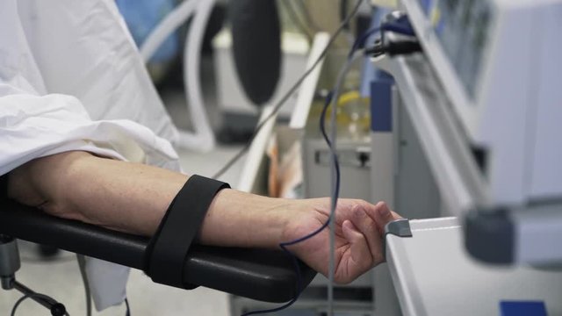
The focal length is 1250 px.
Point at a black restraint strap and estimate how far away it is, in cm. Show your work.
Position in the image: (180, 231)
Edges: (156, 282), (205, 177)
Apparent size = sqrt((205 - 156)**2 + (282 - 177)**2) = 116 px
True size ~ 14.0 cm
Depth = focal length * true size / apparent size = 1250 * 14.0 / 116 = 150.9 cm
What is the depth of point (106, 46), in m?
1.997
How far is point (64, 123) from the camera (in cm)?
170.0
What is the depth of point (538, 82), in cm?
118.0
